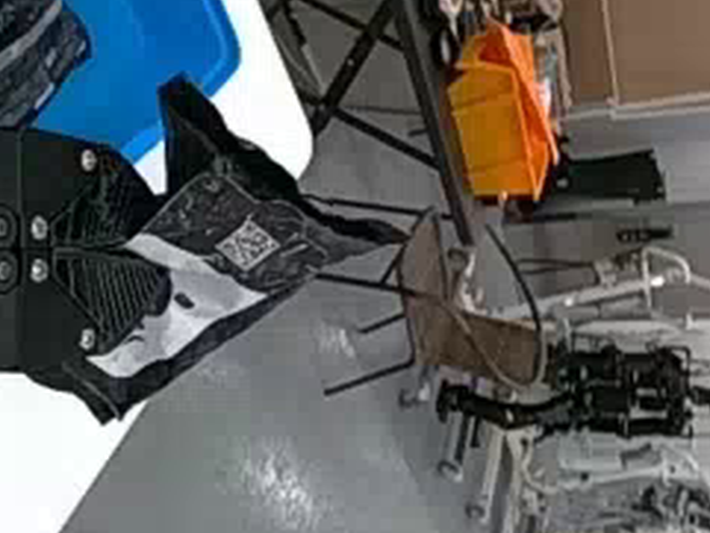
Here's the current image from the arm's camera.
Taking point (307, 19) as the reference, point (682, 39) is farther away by 0.84 metres.
